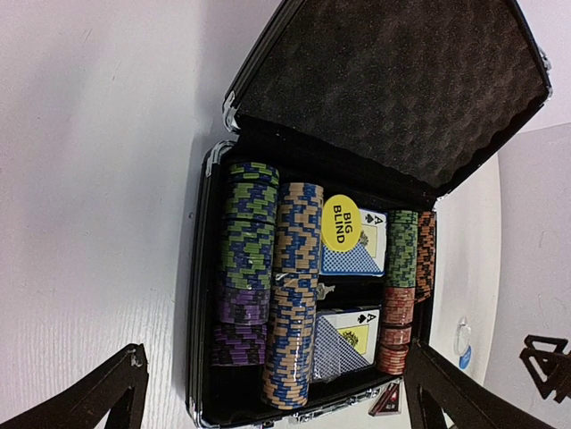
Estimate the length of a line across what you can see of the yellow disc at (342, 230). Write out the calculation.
Physical span ≈ 4.9 cm
Edges: (342, 195), (342, 251)
Span in the image = 251 - 195 = 56 px
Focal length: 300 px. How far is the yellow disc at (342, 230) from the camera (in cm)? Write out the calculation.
Depth = focal length × physical span / span in the image = 300 × 4.9 / 56 = 26.2 cm
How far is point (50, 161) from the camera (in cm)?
16.7
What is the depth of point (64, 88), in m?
0.173
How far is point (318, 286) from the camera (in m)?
0.270
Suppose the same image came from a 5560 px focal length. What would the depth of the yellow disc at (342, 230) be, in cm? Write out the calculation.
Depth = focal length × physical span / span in the image = 5560 × 4.9 / 56 = 486.5 cm
